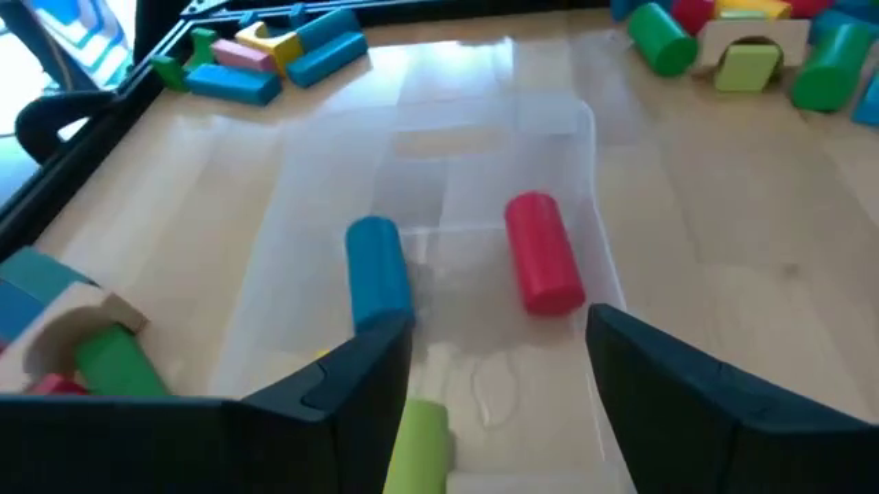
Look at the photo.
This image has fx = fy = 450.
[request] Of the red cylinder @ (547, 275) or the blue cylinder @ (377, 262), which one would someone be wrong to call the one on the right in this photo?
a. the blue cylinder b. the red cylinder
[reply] a
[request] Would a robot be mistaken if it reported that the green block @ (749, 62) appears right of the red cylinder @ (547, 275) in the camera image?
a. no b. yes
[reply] a
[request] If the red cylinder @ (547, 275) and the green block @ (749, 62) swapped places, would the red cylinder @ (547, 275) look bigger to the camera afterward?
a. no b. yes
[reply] a
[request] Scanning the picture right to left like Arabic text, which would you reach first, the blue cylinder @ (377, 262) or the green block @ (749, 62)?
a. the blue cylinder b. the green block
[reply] b
